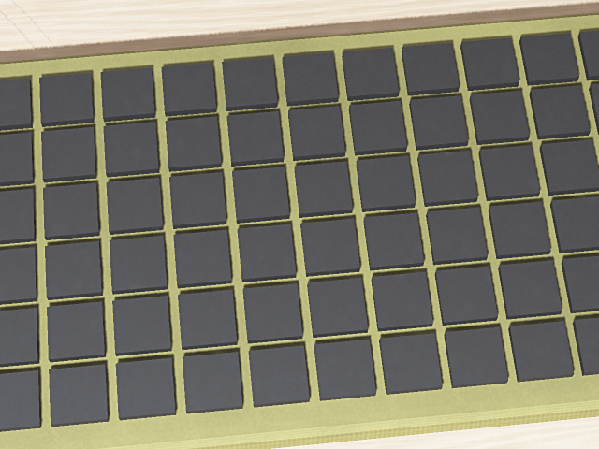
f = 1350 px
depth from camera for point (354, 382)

384 mm

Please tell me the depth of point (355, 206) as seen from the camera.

409 mm

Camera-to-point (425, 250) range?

403 mm

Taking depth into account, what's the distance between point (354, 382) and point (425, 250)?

47 mm

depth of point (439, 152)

416 mm

